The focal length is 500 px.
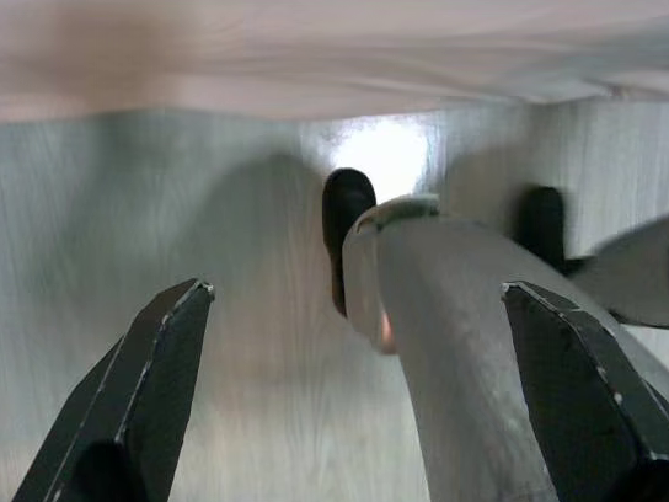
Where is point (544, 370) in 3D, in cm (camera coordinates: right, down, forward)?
(4.0, 2.3, 9.7)

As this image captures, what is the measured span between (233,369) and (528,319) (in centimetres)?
56.6

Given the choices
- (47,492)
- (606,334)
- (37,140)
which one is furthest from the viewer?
(37,140)

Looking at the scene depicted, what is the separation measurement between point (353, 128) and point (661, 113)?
1.295 ft

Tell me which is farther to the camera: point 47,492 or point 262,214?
point 262,214

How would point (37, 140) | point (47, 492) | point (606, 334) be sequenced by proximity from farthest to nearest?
point (37, 140)
point (606, 334)
point (47, 492)

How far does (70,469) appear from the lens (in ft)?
0.21

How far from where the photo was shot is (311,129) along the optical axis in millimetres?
590

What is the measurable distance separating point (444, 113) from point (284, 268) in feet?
0.88

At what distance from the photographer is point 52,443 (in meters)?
0.07

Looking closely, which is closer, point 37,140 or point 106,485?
point 106,485

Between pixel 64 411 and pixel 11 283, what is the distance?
2.040 ft

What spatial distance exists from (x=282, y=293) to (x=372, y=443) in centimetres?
24.3

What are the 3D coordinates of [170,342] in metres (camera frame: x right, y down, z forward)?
(-0.028, 0.016, 0.086)

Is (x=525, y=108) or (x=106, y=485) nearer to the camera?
(x=106, y=485)

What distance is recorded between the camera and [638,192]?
65.4cm

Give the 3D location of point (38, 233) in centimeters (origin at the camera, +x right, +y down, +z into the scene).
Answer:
(-34.6, -2.1, 57.6)

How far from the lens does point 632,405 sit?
7.4 centimetres

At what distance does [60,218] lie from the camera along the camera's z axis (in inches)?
22.62

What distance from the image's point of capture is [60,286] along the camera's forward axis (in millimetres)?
590

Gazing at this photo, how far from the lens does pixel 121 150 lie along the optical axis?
0.57 m

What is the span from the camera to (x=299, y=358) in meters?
0.64

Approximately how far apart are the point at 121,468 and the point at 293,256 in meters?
0.54
